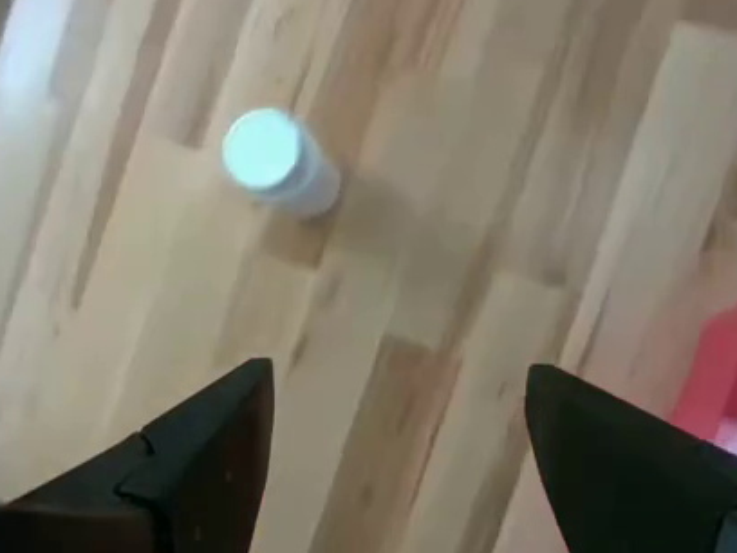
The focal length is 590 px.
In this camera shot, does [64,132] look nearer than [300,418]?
No

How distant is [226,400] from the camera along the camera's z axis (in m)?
0.09

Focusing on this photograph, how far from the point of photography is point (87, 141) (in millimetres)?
351

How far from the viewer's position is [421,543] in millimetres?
294

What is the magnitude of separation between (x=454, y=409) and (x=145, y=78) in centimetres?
26.1

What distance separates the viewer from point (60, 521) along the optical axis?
0.04 metres

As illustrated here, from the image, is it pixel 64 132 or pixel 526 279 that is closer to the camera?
pixel 526 279

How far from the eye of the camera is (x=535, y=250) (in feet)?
0.97

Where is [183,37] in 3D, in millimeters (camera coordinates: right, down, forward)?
(-109, -141, 345)

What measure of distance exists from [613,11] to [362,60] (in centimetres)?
13.0

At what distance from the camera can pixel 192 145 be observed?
1.109 feet

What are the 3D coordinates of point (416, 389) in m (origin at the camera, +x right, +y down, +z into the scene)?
(0.024, 0.058, 0.301)

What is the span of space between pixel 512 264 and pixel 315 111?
0.446ft

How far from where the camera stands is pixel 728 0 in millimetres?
289

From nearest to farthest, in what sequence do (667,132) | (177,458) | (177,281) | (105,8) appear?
(177,458), (667,132), (177,281), (105,8)

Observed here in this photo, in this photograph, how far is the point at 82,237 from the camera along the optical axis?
13.65 inches

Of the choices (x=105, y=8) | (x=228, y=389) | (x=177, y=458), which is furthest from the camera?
(x=105, y=8)

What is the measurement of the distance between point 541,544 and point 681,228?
0.17 metres

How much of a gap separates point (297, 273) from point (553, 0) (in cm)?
19.5

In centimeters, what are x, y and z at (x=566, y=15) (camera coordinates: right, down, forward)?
(10.1, -13.4, 30.4)

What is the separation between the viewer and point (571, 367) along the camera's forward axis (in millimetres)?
288

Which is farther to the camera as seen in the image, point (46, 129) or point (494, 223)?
point (46, 129)

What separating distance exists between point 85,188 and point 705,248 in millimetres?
340
